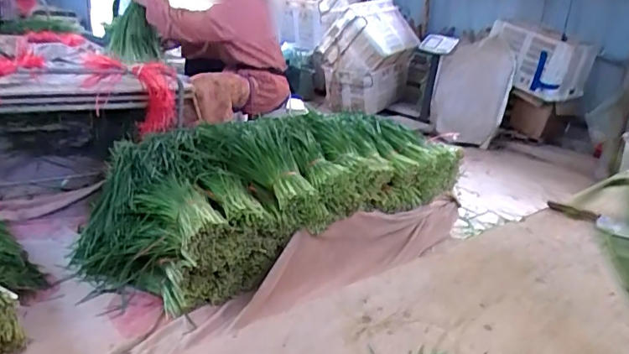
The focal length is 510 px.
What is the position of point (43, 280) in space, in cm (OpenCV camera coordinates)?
(-72.4, 27.7, 135.2)

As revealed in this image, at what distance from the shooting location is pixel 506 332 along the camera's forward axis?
76.0cm

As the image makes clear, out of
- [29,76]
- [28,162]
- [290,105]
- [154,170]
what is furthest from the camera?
[290,105]

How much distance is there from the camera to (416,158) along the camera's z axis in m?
1.696

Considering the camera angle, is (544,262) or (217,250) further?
(217,250)

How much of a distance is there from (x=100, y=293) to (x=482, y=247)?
99.6cm

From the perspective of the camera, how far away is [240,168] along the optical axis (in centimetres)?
144.9

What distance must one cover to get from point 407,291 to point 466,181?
1.741 m

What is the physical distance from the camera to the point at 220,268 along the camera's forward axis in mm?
1332

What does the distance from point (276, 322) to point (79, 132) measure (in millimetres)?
1913

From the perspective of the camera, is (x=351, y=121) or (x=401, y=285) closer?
(x=401, y=285)

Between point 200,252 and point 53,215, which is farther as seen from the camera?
point 53,215

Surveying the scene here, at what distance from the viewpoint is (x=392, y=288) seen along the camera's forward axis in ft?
2.684

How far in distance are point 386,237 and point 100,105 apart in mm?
1061

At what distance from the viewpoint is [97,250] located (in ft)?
4.720

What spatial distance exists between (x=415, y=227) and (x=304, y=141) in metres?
0.493

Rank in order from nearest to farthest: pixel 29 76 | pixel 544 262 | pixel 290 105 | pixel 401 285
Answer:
pixel 401 285 → pixel 544 262 → pixel 29 76 → pixel 290 105

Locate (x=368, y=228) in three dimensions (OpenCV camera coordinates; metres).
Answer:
(0.171, 0.163, 1.601)

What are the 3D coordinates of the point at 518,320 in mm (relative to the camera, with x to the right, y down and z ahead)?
(319, 223, 792)

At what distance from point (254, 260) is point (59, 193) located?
837 millimetres

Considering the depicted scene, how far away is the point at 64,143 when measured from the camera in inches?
92.01

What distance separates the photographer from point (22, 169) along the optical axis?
6.479ft

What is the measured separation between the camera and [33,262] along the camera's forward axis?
4.644ft
